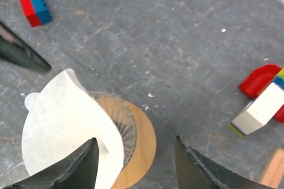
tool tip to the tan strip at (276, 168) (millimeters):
317
